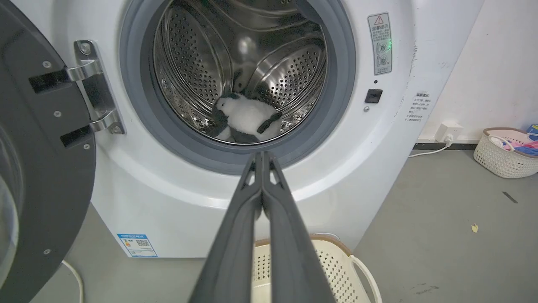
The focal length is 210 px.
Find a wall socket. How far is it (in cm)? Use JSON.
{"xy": [449, 128], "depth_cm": 94.6}
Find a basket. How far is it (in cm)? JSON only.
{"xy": [337, 259], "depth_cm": 47.1}
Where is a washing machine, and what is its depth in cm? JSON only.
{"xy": [120, 67], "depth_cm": 28.2}
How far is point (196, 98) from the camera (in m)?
0.67
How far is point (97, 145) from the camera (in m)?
0.33
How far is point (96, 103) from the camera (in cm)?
30.1
